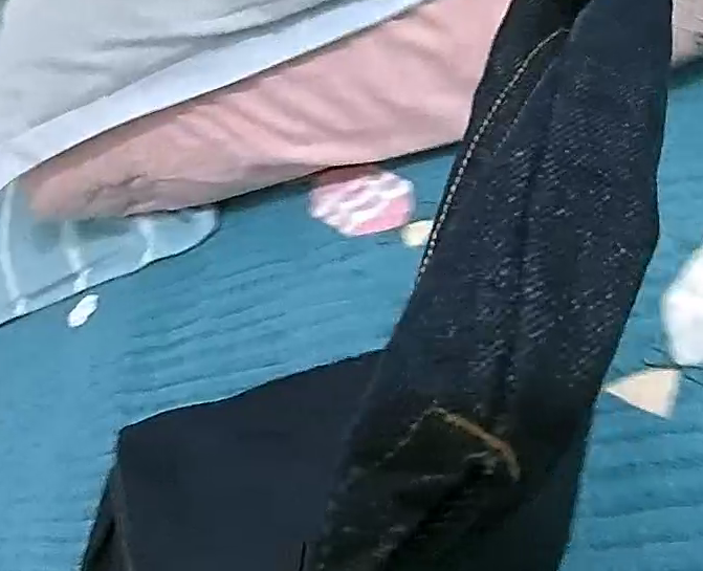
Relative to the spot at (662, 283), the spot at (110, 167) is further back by 20.7 cm.
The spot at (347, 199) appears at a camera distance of 49.7 cm.
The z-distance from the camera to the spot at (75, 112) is 50.0 cm.
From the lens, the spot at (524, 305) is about 7.3 cm away.
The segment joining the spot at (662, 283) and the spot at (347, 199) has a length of 25.0 cm.
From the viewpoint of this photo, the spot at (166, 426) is 43.8 cm away.
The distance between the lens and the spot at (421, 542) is 7.1 cm.
